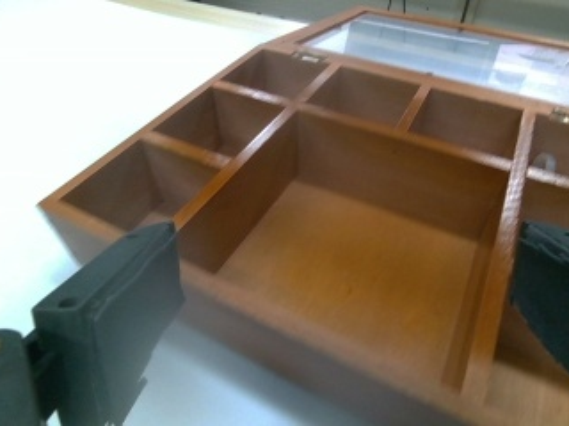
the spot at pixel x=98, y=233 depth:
17 centimetres.
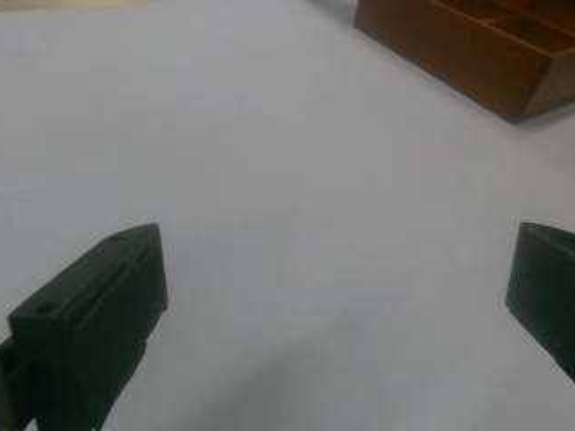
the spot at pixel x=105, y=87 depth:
27 centimetres.
